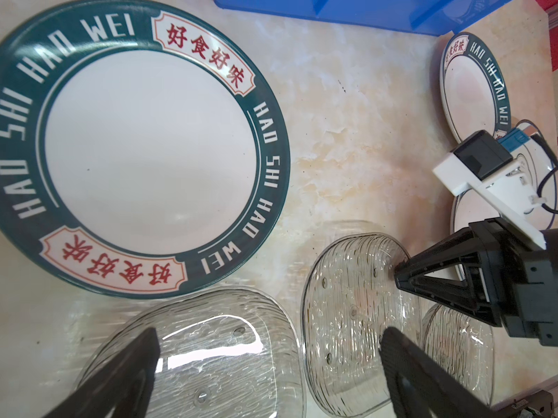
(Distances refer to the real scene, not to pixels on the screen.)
point (324, 253) distance from point (4, 124): 23.0 cm
point (242, 152) depth from viewpoint: 18.5 cm
point (248, 295) range from camera: 18.6 cm
